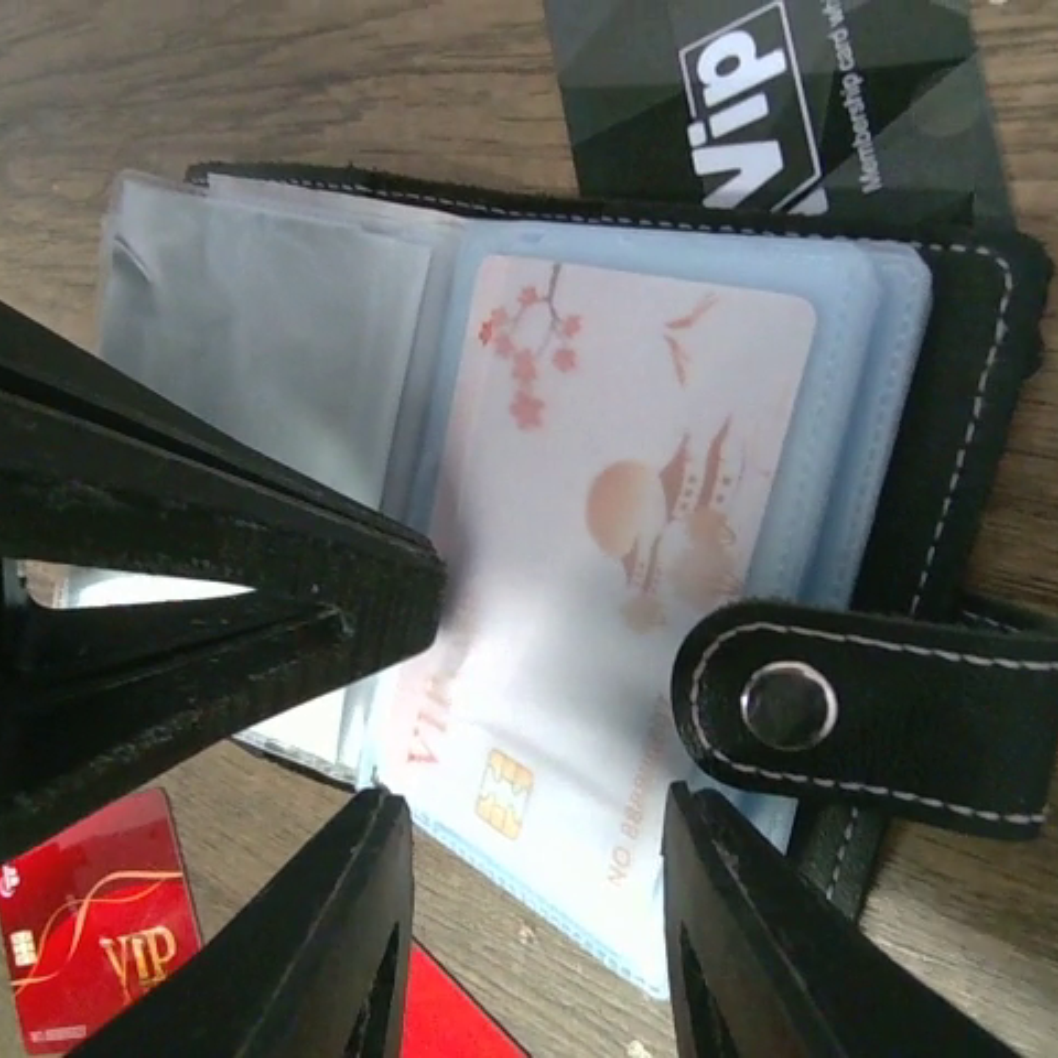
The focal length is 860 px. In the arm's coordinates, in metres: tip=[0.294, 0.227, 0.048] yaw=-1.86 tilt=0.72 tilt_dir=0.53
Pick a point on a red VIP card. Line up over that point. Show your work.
Red VIP card: pixel (95, 926)
Going straight down, the gripper lands at: (627, 793)
Offset right in the image ≈ -0.147 m
Offset up in the image ≈ -0.058 m
Image right, in the arm's axes = (cos(yaw), sin(yaw)) = (cos(-1.86), sin(-1.86)) = (-0.285, -0.958)
Image up, in the arm's axes = (-sin(yaw), cos(yaw)) = (0.958, -0.285)
Move = offset right × image right + offset up × image up = -0.147 × (-0.285, -0.958) + (-0.058) × (0.958, -0.285) = (-0.014, 0.157) m
Target = tip + move = (0.294, 0.227) + (-0.014, 0.157) = (0.280, 0.384) m
Length of the move = √((-0.014)² + 0.157²) = 0.158 m
Lined up before moving (within 0.02 m)? 0.158 ≥ 0.02, so no
